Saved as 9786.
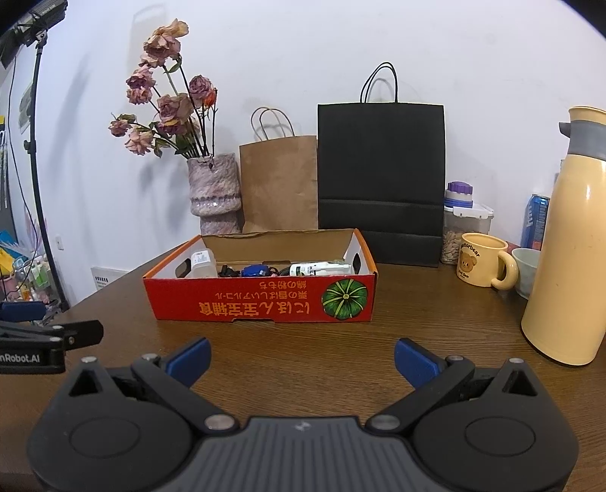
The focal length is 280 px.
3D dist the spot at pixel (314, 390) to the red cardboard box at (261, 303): 15 cm.
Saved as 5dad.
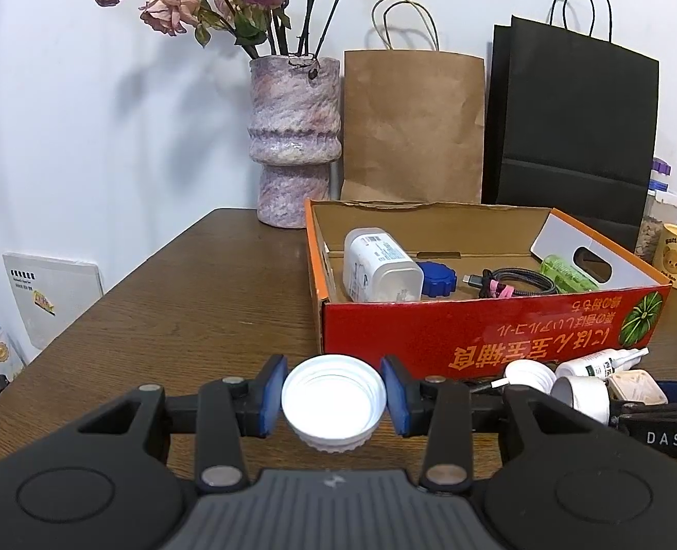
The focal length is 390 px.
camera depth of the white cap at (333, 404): 13 cm.
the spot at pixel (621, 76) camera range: 38 cm.
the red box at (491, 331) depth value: 24 cm.
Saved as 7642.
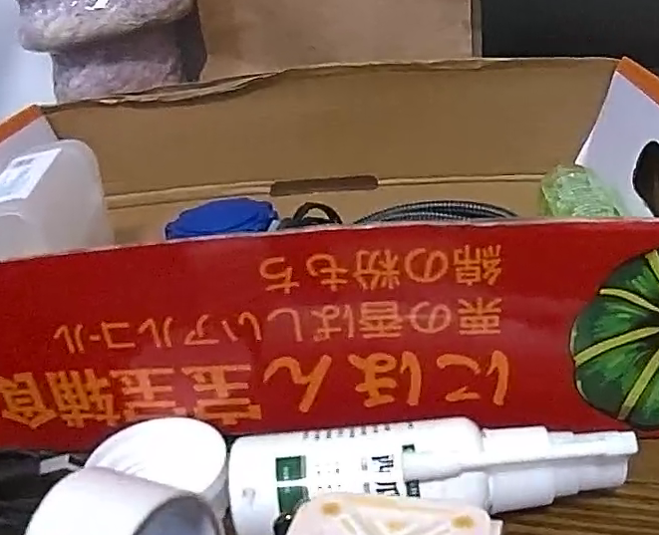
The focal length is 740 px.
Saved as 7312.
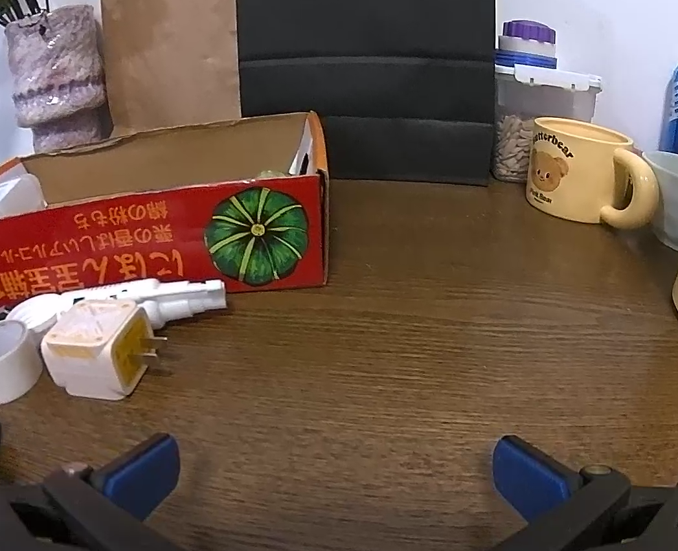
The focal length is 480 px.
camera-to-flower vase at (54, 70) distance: 48 cm.
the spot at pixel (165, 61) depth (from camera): 51 cm.
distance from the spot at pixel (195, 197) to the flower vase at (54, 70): 42 cm.
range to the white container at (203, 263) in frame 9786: 43 cm.
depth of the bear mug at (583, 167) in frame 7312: 36 cm.
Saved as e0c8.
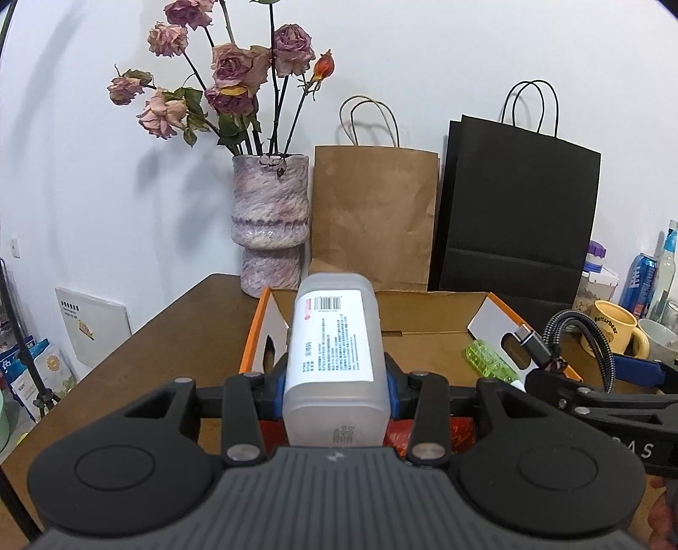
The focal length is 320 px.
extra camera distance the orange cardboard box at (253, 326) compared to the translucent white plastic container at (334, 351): 20 cm.
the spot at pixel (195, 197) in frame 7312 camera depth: 25 cm.
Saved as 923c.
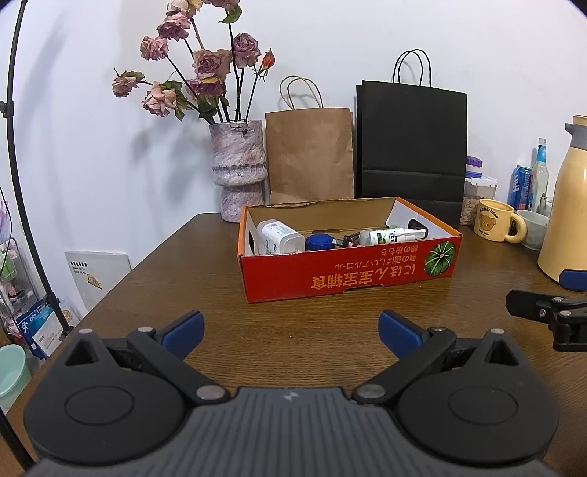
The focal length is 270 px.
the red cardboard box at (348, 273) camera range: 36 cm.
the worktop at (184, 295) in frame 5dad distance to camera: 36 cm.
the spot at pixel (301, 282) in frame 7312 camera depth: 29 cm.
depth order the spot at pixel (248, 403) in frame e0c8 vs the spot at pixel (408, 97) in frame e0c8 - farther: The spot at pixel (408, 97) in frame e0c8.
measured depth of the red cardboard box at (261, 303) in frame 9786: 37 cm.
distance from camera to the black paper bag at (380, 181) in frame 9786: 51 cm.
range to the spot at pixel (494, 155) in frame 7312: 47 cm.
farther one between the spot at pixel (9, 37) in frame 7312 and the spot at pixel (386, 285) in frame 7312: The spot at pixel (9, 37) in frame 7312.
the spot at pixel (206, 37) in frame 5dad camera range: 40 cm.
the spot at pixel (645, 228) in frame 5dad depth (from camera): 47 cm.
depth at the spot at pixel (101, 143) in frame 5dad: 64 cm.
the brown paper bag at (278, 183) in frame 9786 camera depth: 62 cm.
